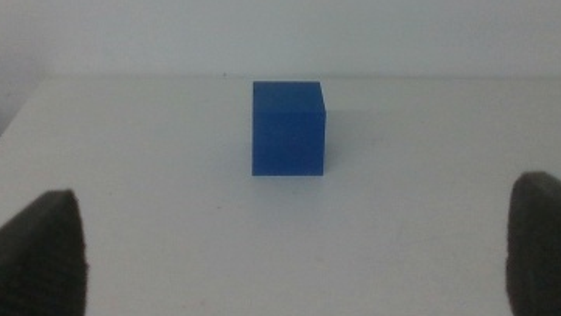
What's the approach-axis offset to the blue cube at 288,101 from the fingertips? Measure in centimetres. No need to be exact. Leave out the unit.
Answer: 34
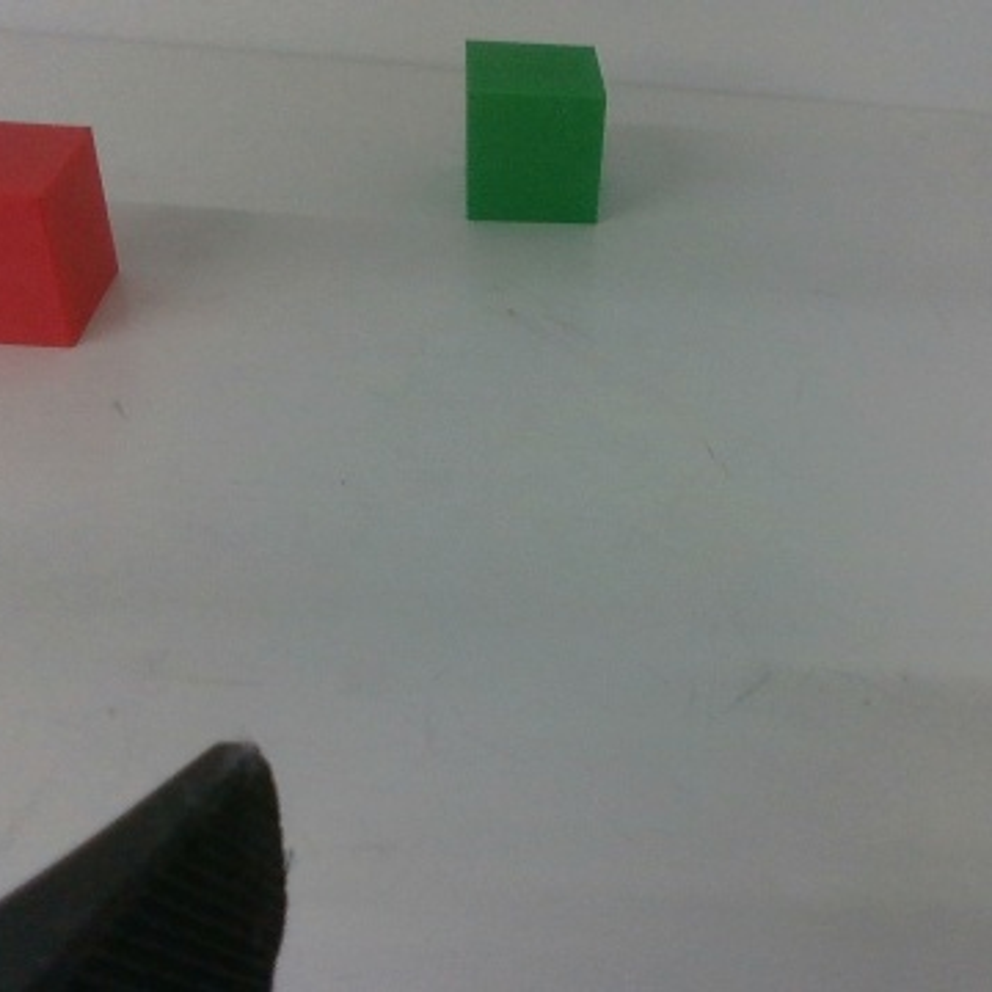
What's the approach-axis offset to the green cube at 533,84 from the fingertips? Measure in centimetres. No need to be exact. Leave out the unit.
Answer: 37
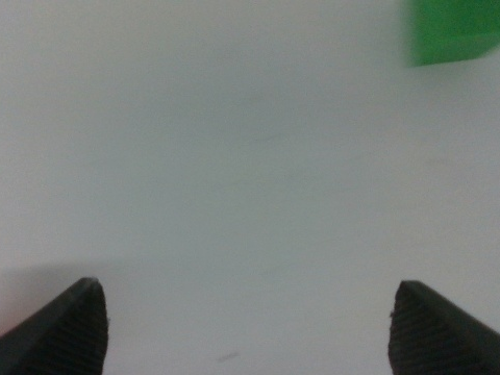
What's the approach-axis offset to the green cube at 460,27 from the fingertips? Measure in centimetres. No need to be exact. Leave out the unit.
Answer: 20
